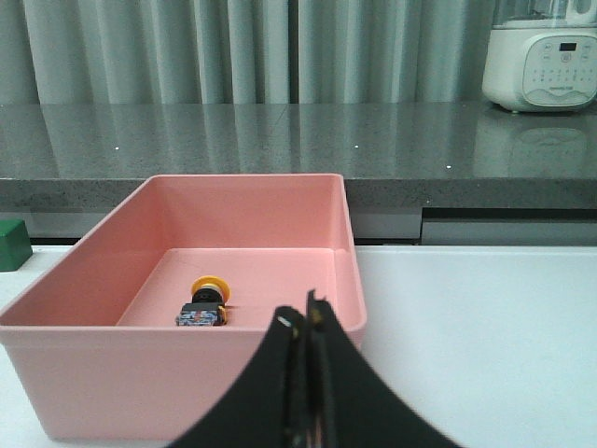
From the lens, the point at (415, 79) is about 116.7 centimetres away.
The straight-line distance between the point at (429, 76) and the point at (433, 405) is 96.8 centimetres.
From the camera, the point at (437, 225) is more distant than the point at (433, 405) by 24.8 centimetres.
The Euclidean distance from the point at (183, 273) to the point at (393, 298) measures 24.4 centimetres.
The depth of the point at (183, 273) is 54.5 centimetres.
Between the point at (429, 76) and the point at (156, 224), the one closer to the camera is the point at (156, 224).
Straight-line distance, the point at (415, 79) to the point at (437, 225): 67.8 centimetres.
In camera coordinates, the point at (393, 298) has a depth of 49.0 centimetres.
